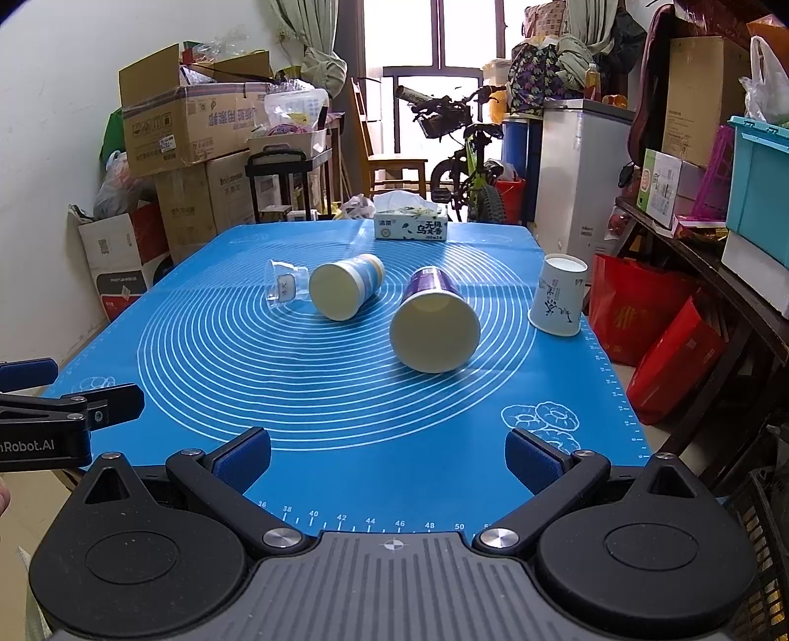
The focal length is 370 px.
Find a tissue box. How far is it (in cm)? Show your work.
Location: (393, 226)
Edges: (374, 224), (447, 226)
Apparent size = √((447 − 374)² + (226 − 224)²) = 73 px
Actual size ≈ 13.1 cm
Distance = focal length × actual size ÷ apparent size = 370 × 13.1 ÷ 73 = 66.4 cm
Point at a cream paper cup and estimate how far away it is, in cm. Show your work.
Location: (434, 330)
Edges: (399, 307), (479, 340)
Apparent size = √((479 − 399)² + (340 − 307)²) = 87 px
Actual size ≈ 7.7 cm
Distance = focal length × actual size ÷ apparent size = 370 × 7.7 ÷ 87 = 32.7 cm
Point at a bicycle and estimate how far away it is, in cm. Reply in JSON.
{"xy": [439, 116], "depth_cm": 139.0}
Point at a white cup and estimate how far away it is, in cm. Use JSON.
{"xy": [555, 312], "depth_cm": 38.4}
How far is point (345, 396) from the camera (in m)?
0.324
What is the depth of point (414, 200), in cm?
61.3
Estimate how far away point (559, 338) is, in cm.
39.0
